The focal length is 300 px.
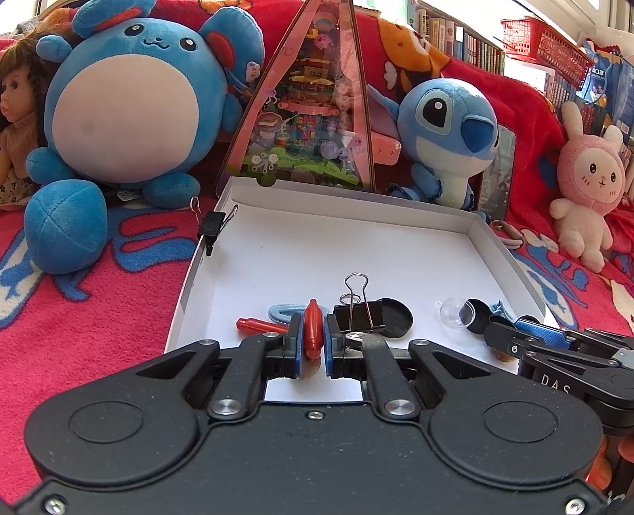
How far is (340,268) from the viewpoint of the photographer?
255 millimetres

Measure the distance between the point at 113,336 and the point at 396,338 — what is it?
7.78 inches

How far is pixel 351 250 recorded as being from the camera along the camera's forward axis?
279 millimetres

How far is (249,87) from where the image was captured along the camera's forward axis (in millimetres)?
270

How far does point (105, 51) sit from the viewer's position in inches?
6.59

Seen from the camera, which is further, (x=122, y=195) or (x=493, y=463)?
(x=122, y=195)

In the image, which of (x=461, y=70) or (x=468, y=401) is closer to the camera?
(x=468, y=401)

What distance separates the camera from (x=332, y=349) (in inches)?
4.10

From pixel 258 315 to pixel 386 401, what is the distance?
146mm

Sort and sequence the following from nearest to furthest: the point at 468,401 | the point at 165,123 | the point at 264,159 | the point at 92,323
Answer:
the point at 468,401, the point at 92,323, the point at 165,123, the point at 264,159

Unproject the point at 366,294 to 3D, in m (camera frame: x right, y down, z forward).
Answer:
(0.042, 0.037, 0.236)

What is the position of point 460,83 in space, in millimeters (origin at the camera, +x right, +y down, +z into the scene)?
(174, -199, 282)

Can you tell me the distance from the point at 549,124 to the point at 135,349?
654 millimetres

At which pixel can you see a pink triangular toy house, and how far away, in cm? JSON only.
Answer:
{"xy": [313, 111], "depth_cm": 28.6}

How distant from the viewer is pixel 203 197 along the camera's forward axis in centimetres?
30.4

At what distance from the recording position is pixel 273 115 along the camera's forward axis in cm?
28.6

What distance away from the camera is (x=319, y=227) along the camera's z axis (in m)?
0.299

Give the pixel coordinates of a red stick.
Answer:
[258, 326]

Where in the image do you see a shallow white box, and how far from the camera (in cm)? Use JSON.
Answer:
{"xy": [357, 241], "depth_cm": 29.2}

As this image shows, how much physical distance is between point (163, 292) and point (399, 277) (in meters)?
0.198
